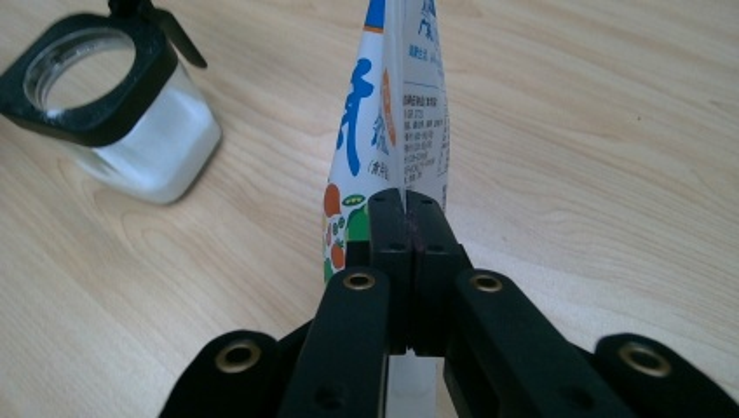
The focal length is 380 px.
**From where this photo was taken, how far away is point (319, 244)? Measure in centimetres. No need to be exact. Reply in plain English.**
In camera coordinates, point (319, 244) has a depth of 23 cm.

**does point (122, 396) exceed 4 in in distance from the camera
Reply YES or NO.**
YES.

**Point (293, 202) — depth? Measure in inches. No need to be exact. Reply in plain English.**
From the lens, point (293, 202) is about 10 in away.

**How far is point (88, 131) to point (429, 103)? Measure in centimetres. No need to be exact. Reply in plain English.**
Measured point to point, point (88, 131) and point (429, 103) are 16 cm apart.

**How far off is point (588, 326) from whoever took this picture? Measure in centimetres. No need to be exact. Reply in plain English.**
Point (588, 326) appears at a camera distance of 20 cm.

